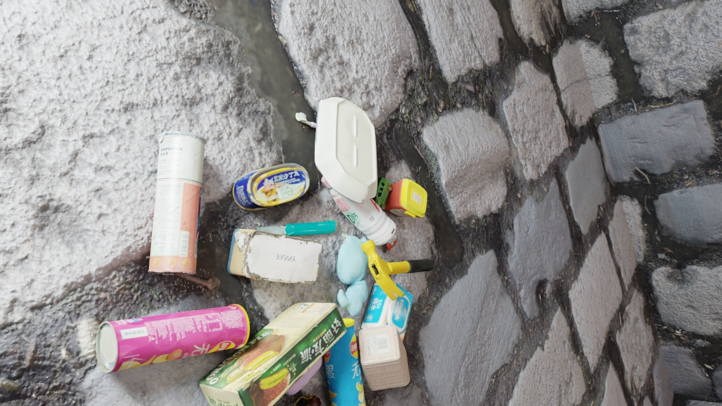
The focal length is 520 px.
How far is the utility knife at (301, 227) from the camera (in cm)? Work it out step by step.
Opposite edges: (258, 230), (336, 224)
True size parallel to the image plane ≈ 15.4 cm
Size in pixels = √((336 − 258)² + (230 − 224)²) = 78 px
Distance = focal length × true size ÷ size in pixels = 520 × 15.4 ÷ 78 = 102.7 cm
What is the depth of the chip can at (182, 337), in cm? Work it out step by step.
Opposite edges: (96, 349), (250, 323)
True size parallel to the image plane ≈ 23.3 cm
Size in pixels = √((250 − 96)² + (349 − 323)²) = 156 px
Distance = focal length × true size ÷ size in pixels = 520 × 23.3 ÷ 156 = 77.7 cm
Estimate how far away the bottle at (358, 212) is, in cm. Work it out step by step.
Opposite edges: (322, 176), (392, 246)
True size parallel to the image plane ≈ 21.1 cm
Size in pixels = √((392 − 322)² + (246 − 176)²) = 99 px
Distance = focal length × true size ÷ size in pixels = 520 × 21.1 ÷ 99 = 110.8 cm
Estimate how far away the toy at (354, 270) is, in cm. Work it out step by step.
Opposite edges: (351, 235), (352, 316)
True size parallel to the image plane ≈ 16.9 cm
Size in pixels = √((352 − 351)² + (316 − 235)²) = 81 px
Distance = focal length × true size ÷ size in pixels = 520 × 16.9 ÷ 81 = 108.5 cm
